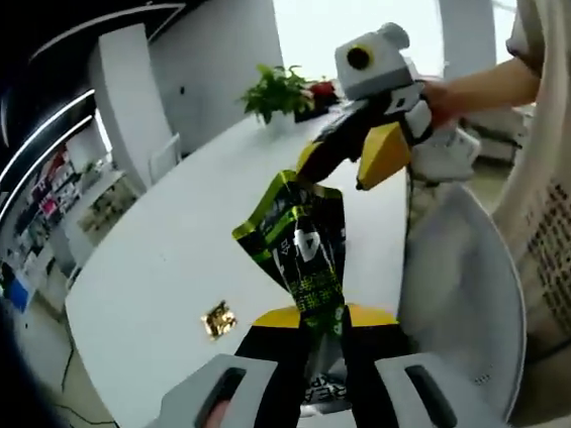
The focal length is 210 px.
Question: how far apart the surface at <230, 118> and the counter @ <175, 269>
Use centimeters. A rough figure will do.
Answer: 259 cm

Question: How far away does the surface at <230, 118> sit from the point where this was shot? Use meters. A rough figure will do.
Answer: 2.61 m

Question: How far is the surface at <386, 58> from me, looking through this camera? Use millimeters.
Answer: 142 mm

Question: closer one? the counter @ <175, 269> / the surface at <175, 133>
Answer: The counter @ <175, 269>

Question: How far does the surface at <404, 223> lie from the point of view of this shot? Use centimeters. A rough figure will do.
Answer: 41 cm

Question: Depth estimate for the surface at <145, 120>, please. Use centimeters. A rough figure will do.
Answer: 203 cm

